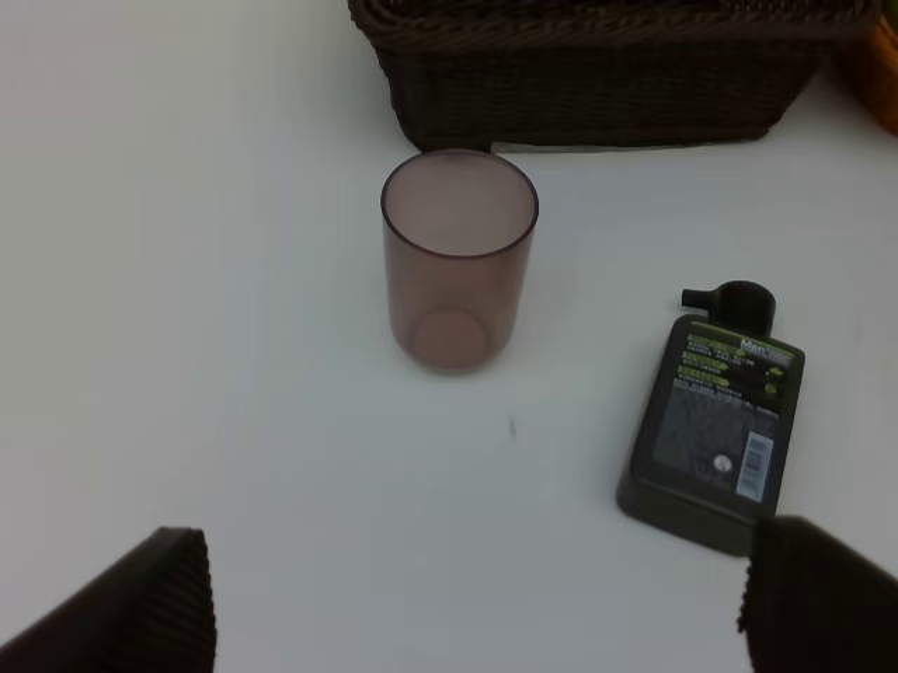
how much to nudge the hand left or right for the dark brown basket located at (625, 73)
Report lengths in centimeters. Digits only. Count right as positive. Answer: 9.2
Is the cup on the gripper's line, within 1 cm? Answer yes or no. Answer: No
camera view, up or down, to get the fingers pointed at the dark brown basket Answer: up
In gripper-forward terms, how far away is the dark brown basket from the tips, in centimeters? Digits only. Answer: 39.3
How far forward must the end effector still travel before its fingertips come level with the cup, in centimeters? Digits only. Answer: 30.3
